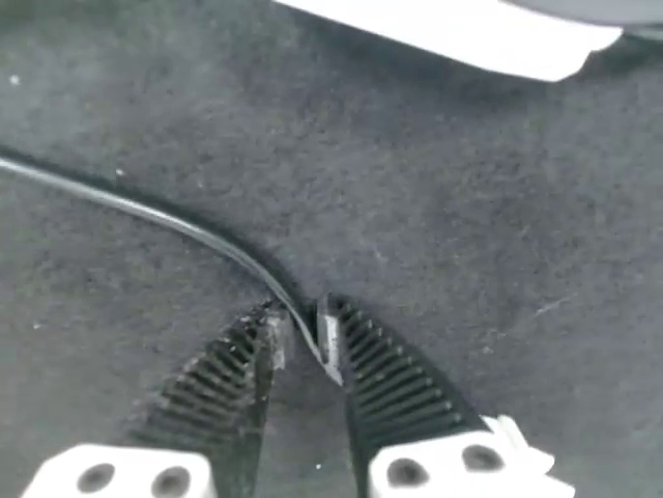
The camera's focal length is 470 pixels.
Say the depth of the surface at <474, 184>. 4.2 inches
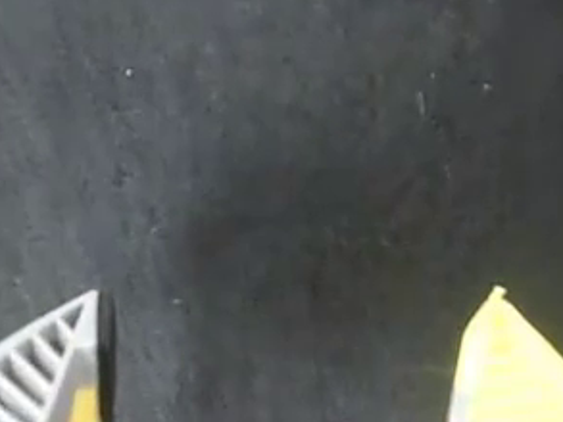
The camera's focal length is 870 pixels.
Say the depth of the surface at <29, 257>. 5.6 inches
